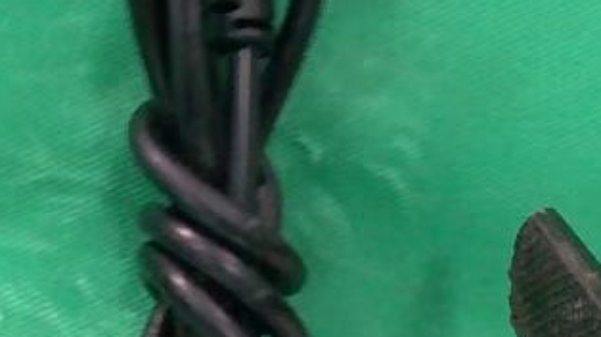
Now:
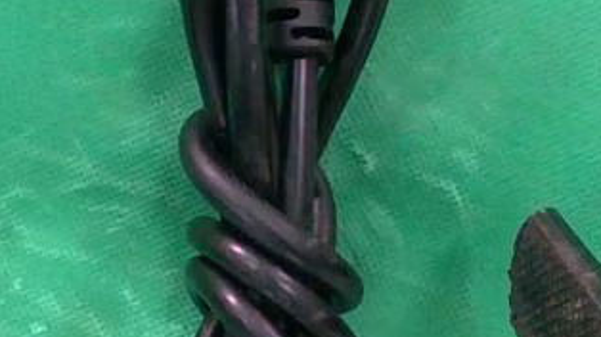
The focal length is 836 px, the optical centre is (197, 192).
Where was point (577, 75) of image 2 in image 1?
[513, 67]
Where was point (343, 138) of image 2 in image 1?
[288, 130]
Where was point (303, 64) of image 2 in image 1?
[245, 54]
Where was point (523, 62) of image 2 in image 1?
[462, 55]
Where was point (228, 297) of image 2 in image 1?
[176, 280]
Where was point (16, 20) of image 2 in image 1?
out of view
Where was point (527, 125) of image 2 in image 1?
[467, 115]
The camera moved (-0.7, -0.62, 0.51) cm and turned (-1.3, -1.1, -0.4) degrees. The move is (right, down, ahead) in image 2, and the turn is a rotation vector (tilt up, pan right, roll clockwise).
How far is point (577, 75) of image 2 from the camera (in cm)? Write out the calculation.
In image 1: (513, 67)
Lens distortion: small
Corrected for the turn = (513, 67) rotated by (1.3, 1.1, 0.4) degrees = (534, 49)
Disparity in x = 534 − 577 = -43 px
Pixels from centre = 534 − 197 = 337 px
Depth = (focal length × move right − pixels from centre × move ahead) ÷ disparity = (836 × (-0.7) − 337 × 0.51) ÷ (-43) = (-585.2 − 171.87) ÷ (-43) = -757.07 ÷ (-43) = 17.6 cm
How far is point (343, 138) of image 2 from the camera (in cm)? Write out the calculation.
In image 1: (288, 130)
Lens distortion: small
Corrected for the turn = (288, 130) rotated by (1.3, 1.1, 0.4) degrees = (305, 111)
Disparity in x = 305 − 343 = -38 px
Pixels from centre = 305 − 197 = 108 px
Depth = (focal length × move right − pixels from centre × move ahead) ÷ disparity = (836 × (-0.7) − 108 × 0.51) ÷ (-38) = (-585.2 − 55.08) ÷ (-38) = -640.28 ÷ (-38) = 16.8 cm
